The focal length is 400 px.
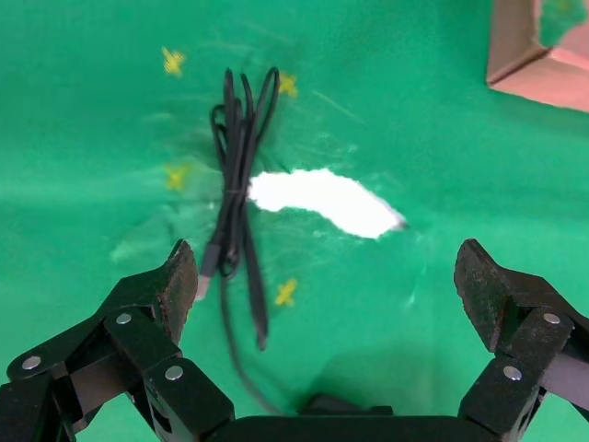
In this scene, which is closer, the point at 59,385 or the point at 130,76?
the point at 59,385

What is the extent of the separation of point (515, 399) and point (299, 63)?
194 mm

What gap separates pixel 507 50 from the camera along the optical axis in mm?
222

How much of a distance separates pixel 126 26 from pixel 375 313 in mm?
199

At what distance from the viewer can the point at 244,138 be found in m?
0.21

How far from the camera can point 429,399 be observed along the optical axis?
0.22m

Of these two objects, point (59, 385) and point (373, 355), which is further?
point (373, 355)

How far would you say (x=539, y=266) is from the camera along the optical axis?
0.793 feet

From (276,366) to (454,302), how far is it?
108 millimetres

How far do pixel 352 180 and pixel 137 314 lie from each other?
0.15 metres

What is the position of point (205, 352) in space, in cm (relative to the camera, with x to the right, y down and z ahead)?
(-4.5, 6.7, 20.3)

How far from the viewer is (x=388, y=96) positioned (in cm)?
23.0

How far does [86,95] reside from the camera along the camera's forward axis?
0.653ft

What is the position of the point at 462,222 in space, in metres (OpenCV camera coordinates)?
(0.098, 0.001, 0.234)

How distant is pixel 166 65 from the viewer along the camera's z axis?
0.679 feet

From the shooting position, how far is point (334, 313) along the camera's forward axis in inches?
8.52

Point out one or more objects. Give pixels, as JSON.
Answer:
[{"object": "thin black mouse cable", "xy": [235, 199]}]
